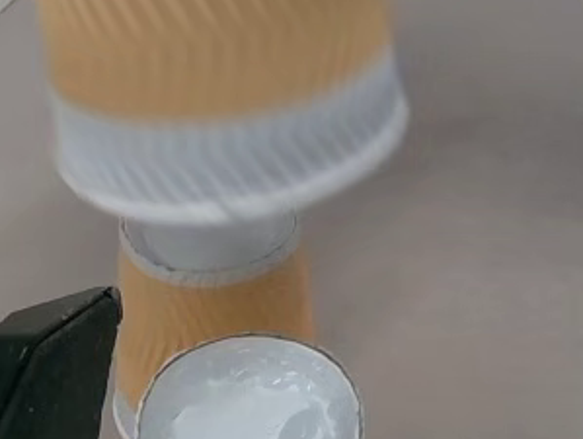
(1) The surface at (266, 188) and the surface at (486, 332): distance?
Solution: Straight line: 179 mm.
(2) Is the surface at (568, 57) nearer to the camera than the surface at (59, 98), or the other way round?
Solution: The surface at (59, 98) is closer to the camera.
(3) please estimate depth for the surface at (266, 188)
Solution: Somewhere near 143 mm.
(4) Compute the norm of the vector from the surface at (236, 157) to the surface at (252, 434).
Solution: About 62 mm, straight-line.
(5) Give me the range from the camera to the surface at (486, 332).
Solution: Maybe 295 mm.
